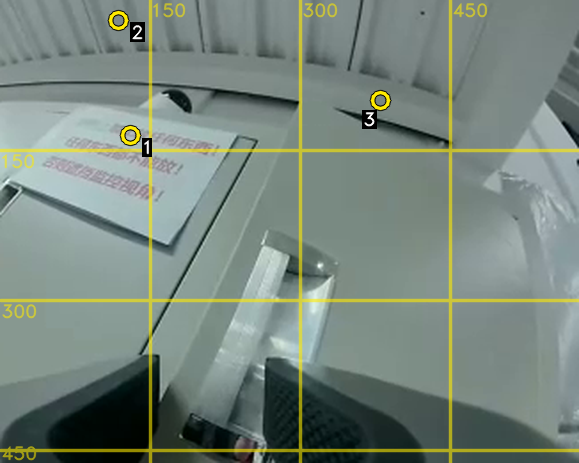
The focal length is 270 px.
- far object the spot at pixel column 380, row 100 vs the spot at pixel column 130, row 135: The spot at pixel column 380, row 100
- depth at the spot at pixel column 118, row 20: 41.6 inches
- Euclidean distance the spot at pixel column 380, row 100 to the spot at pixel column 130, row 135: 41.9 inches
